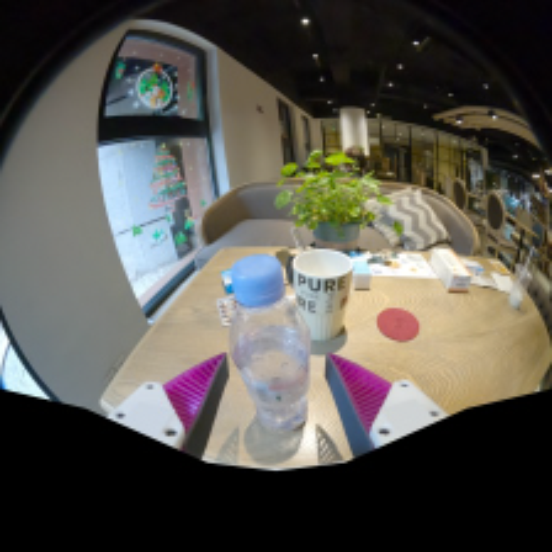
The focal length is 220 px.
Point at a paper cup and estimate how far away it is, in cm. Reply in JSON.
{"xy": [321, 294], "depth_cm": 29.3}
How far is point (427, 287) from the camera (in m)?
0.440
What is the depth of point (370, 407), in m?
0.079
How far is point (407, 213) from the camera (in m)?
1.142
